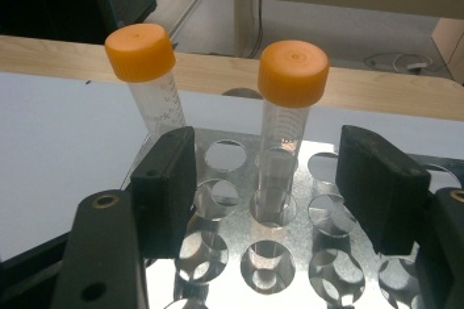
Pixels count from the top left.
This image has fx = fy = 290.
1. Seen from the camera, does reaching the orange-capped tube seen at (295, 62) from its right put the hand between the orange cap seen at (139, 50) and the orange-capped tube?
no
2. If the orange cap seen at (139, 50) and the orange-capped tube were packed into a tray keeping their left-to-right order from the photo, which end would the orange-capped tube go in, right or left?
right
